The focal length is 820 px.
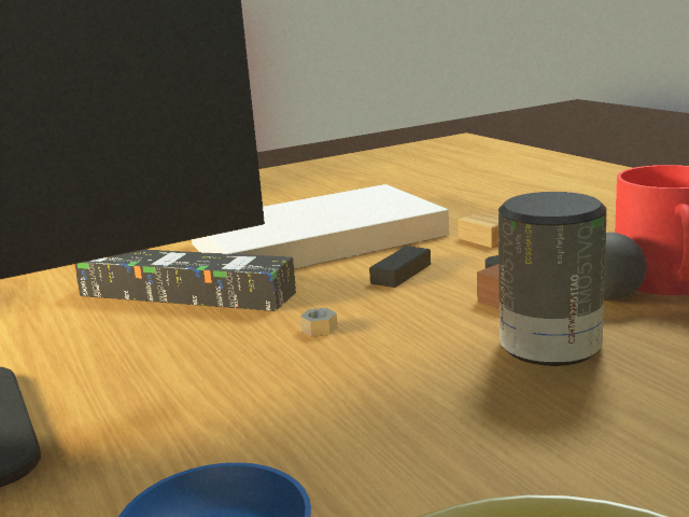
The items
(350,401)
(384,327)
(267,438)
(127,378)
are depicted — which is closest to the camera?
(267,438)

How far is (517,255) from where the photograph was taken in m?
0.566

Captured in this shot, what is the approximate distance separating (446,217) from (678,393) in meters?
0.385

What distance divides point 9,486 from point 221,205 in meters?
0.230

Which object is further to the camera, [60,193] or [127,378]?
[127,378]

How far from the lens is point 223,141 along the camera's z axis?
0.580 metres

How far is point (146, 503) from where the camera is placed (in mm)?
432

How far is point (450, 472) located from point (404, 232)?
0.421 metres

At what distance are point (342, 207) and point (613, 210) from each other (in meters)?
0.307

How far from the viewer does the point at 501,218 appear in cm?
57.6

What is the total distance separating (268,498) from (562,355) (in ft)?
0.797

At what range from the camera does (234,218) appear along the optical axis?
0.598 metres

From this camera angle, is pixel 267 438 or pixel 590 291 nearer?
pixel 267 438

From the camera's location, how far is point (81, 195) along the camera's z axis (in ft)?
1.782

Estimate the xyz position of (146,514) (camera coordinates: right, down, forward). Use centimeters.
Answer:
(-10.3, 13.3, 42.8)

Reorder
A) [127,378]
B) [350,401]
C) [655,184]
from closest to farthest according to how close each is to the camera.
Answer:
[350,401]
[127,378]
[655,184]

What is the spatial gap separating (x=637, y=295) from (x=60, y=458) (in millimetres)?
470

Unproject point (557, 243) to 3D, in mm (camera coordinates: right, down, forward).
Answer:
(142, -10, 549)

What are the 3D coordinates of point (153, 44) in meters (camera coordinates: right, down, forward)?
(-0.125, -0.140, 0.540)

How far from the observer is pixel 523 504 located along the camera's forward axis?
15.77 inches

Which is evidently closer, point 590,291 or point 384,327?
point 590,291

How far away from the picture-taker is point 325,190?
1.121 m

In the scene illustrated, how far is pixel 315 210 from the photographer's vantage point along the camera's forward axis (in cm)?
91.0
